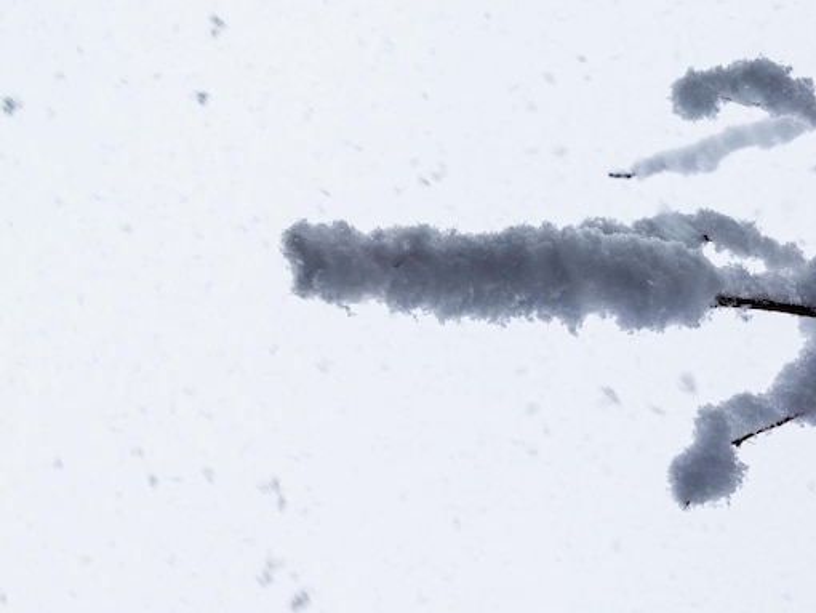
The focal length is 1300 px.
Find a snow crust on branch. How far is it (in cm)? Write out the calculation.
Pixel: (512, 271)
Endpoints: (288, 258), (720, 277)
Apparent size = √((720 − 288)² + (277 − 258)²) = 432 px
Physical size ≈ 17.4 cm
Depth = focal length × physical size ÷ apparent size = 1300 × 17.4 ÷ 432 = 52.4 cm
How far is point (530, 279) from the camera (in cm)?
52.0
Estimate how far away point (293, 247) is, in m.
0.499
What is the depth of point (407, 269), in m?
0.508
